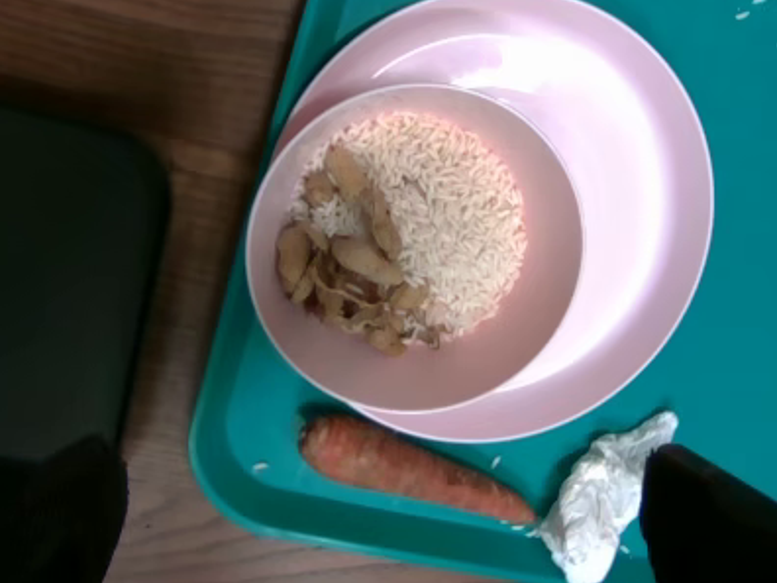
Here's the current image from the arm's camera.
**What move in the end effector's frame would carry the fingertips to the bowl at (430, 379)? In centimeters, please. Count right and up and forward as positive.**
(+1.8, -8.6, +13.1)

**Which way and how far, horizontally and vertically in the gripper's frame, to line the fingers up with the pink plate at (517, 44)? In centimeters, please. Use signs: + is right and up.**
(+5.2, +3.2)

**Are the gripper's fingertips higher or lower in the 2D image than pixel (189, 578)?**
higher

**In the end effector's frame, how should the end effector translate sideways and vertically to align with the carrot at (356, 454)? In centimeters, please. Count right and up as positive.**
(-1.2, -12.3)

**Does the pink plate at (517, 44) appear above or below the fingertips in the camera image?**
above

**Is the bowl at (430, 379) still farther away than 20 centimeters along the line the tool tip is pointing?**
no

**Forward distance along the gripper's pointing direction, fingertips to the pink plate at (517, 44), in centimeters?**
19.2

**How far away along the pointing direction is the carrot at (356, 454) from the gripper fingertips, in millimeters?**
129

